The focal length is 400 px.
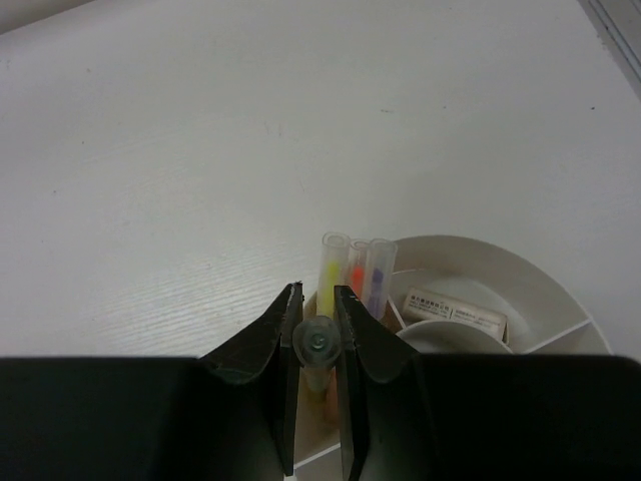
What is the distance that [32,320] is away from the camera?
1.052ft

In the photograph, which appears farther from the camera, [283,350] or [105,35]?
[105,35]

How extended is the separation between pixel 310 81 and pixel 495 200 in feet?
0.593

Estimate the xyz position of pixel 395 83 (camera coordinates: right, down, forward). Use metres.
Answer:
(0.064, -0.128, 0.325)

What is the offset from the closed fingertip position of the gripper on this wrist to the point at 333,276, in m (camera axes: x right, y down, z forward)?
(0.007, -0.004, 0.030)

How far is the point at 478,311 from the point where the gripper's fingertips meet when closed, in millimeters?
115

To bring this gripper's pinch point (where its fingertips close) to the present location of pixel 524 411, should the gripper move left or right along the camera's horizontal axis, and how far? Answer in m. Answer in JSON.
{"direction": "right", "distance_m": 0.016}

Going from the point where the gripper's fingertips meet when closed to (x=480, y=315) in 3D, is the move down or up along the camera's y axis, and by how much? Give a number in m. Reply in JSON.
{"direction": "down", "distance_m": 0.022}

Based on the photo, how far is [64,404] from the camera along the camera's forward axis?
3.2cm

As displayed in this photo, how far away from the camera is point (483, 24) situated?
326 mm

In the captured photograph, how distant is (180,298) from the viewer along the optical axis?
0.997ft

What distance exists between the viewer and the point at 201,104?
352 millimetres

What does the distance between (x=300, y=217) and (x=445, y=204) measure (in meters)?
0.108

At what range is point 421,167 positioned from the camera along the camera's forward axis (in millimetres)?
300

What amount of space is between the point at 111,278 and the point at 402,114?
269mm

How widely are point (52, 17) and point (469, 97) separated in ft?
1.426

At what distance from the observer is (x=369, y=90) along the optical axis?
1.072 feet

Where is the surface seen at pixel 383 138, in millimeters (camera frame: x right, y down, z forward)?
(52, -79, 312)

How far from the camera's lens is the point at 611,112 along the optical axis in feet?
0.941

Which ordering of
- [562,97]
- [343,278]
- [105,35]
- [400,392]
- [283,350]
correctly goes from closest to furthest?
[400,392]
[283,350]
[343,278]
[562,97]
[105,35]

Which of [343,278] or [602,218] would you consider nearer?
[343,278]

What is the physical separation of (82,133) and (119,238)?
11.9 centimetres

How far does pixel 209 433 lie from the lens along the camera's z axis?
4.4cm

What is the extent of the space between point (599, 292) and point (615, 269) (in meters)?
0.019

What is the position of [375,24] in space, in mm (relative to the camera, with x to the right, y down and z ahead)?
(51, -188, 344)

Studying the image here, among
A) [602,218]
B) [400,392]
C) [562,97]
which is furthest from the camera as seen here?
[562,97]
